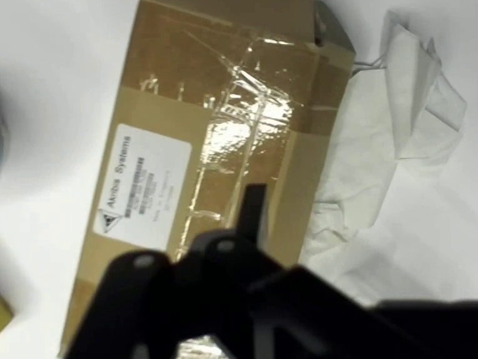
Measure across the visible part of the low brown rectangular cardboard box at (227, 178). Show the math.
Physical size: about 14.4 cm
Endpoints: (104, 148), (312, 200)
Size in the image = sqrt((312 - 104)^2 + (200 - 148)^2) = 214 px
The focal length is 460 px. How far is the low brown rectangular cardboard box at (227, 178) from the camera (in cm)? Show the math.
Depth = focal length * physical size / size in the image = 460 * 14.4 / 214 = 31.0 cm
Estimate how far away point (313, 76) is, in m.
0.292
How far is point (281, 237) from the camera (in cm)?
31.9
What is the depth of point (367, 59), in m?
0.359
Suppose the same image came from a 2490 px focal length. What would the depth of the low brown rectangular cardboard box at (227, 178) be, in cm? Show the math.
Depth = focal length * physical size / size in the image = 2490 * 14.4 / 214 = 167.6 cm
